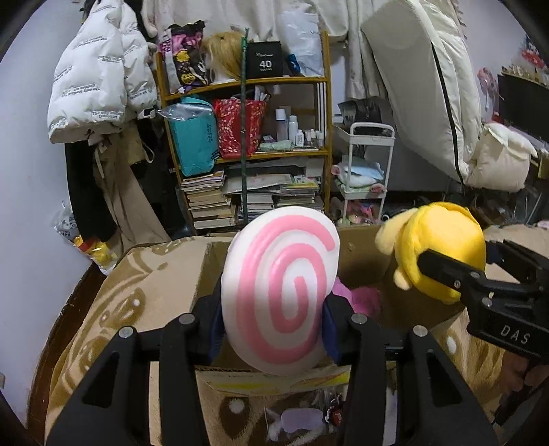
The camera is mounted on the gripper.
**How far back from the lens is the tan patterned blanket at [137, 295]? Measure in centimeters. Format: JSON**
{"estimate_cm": 29.2}

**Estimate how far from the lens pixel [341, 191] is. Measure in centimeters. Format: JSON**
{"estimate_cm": 84.5}

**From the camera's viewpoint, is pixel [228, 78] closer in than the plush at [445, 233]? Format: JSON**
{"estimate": false}

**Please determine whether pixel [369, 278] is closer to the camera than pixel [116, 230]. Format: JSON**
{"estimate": true}

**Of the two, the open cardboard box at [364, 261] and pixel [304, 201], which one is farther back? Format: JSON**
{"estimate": "pixel [304, 201]"}

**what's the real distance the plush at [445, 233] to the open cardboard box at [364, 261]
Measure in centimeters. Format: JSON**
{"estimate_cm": 15.3}

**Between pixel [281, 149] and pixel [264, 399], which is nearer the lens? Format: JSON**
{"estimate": "pixel [264, 399]"}

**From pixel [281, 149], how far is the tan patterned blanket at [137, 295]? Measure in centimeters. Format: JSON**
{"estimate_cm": 77.7}

